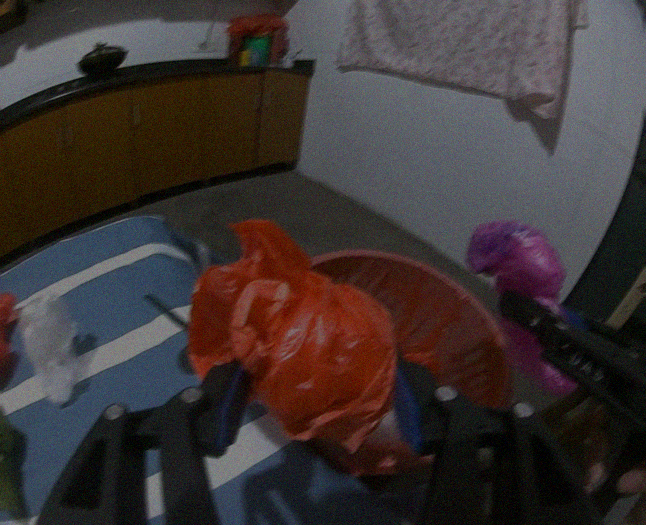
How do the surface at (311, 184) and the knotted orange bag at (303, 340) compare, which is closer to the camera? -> the knotted orange bag at (303, 340)
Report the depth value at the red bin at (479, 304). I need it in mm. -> around 314 mm
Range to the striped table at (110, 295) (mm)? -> around 228 mm
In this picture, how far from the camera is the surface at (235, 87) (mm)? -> around 1314 mm
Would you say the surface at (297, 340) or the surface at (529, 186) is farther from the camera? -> the surface at (529, 186)
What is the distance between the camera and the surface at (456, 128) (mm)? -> around 1080 mm
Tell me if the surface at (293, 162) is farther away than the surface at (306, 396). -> yep
